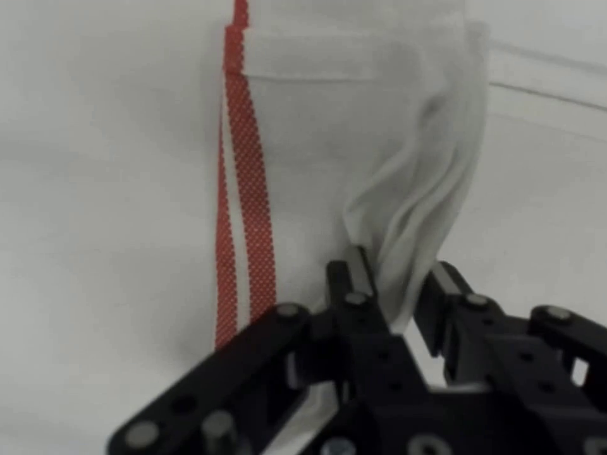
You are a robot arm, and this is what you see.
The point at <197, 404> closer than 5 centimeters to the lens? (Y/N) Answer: N
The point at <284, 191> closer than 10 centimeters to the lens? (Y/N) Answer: N
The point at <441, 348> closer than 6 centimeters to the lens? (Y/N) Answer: N
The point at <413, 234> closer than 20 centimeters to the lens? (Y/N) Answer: Y
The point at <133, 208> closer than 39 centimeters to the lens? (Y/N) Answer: Y
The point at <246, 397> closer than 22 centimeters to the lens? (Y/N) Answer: Y
